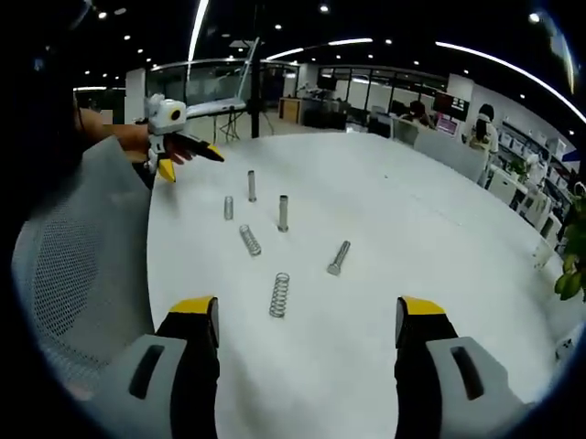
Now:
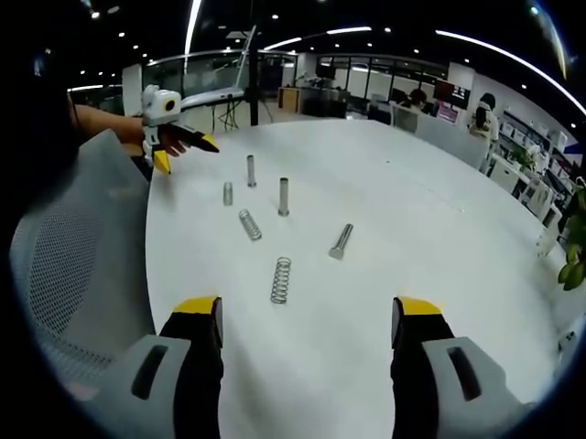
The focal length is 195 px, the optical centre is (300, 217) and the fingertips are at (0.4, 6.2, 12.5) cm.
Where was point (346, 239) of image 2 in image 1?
[344, 256]
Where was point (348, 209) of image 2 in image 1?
[345, 224]
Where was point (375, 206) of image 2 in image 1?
[373, 222]
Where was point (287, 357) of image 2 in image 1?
[285, 367]
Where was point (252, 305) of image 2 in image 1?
[251, 318]
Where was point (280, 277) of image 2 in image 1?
[279, 292]
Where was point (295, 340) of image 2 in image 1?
[292, 352]
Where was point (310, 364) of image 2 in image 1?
[307, 374]
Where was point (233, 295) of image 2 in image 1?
[232, 308]
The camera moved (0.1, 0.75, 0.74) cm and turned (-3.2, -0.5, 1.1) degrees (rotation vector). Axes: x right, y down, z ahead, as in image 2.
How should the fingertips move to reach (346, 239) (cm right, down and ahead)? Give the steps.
Same point in image 1: (344, 256)
Lens distortion: small
With the camera's turn undone = (344, 256) rotated by (3.2, 0.5, -1.1) degrees = (346, 244)
Shift in y = 244 - 239 = 5 px, too small to triangulate
Depth by eye ≈ 25.0 cm
Right of the camera ≈ 6.1 cm
Down from the camera ≈ 3.0 cm
From the fingertips = (right, down, depth) - fingertips = (6.1, 3.0, 25.0) - (0.4, 6.2, 12.5) = (5.7, -3.2, 12.5) cm
Between the fingers? no
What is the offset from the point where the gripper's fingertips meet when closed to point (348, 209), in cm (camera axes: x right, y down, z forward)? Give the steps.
Same point in image 1: (345, 224)
Lens distortion: small
With the camera's turn undone = (345, 224) rotated by (3.2, 0.5, -1.1) degrees = (347, 212)
Shift in y = 212 - 209 = 3 px, too small to triangulate
Depth by eye ≈ 31.5 cm
Right of the camera = (x - centre x) * depth / focal length = (348 - 300) * 31.5 / 195 = 7.8 cm
Down from the camera = (y - centre y) * depth / focal length = (209 - 217) * 31.5 / 195 = -1.3 cm
From the fingertips = (right, down, depth) - fingertips = (7.8, -1.3, 31.5) - (0.4, 6.2, 12.5) = (7.4, -7.5, 19.0) cm
Between the fingers? no
